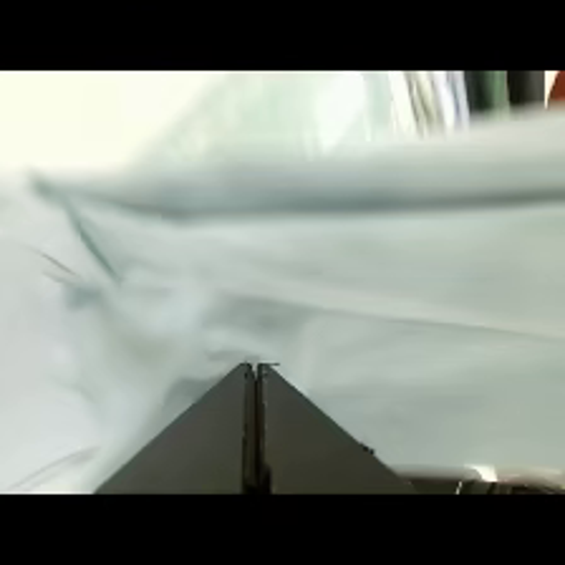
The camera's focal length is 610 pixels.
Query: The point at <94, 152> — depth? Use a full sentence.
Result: From where the picture was taken, the point at <94, 152> is about 0.272 metres away.
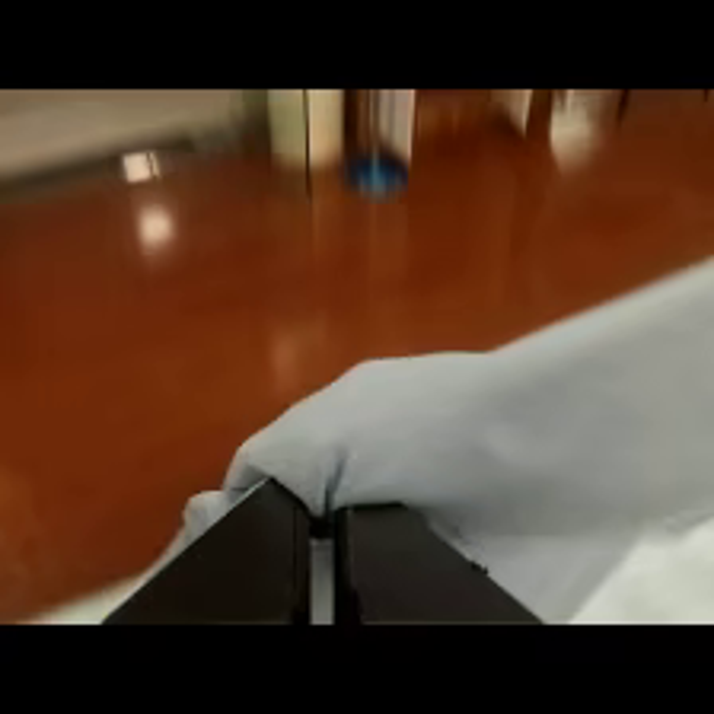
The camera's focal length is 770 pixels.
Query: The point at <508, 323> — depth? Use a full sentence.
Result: From where the picture was taken, the point at <508, 323> is about 1.059 metres away.
